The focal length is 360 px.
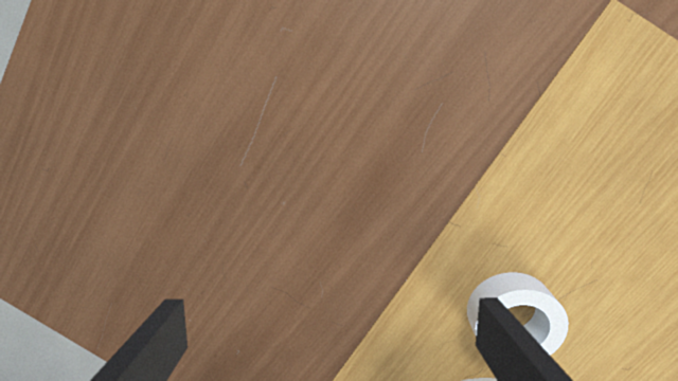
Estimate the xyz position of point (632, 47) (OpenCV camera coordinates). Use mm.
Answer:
(144, -70, 176)

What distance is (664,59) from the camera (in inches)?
6.94

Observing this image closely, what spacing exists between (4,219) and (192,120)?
0.151 m

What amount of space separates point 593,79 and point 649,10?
38 mm

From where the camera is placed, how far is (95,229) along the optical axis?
0.232 meters

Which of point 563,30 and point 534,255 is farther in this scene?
point 534,255

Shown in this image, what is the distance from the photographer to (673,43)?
0.571 feet

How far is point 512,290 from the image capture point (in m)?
0.200

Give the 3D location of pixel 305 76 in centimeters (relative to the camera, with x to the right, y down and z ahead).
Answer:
(-1.8, -6.1, 19.3)

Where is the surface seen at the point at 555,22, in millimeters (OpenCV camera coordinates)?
(106, -83, 176)

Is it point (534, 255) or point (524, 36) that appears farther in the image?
point (534, 255)

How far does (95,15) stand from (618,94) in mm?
277

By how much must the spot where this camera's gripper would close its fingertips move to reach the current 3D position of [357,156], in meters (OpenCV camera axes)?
(0.013, -0.066, 0.076)

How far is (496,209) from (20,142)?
0.942 feet

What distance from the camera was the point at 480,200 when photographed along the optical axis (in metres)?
0.205

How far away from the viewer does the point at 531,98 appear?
0.187 metres

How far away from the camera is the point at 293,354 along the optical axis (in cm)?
24.9

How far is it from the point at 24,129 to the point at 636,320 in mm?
388

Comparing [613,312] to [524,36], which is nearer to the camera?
[524,36]

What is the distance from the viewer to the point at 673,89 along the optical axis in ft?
0.590

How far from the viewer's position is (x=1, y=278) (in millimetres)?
250

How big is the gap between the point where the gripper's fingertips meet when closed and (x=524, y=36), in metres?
0.164

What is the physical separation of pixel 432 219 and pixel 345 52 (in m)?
0.106

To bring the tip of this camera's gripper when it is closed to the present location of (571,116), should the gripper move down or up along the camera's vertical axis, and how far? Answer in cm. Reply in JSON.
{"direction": "up", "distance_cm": 8.5}
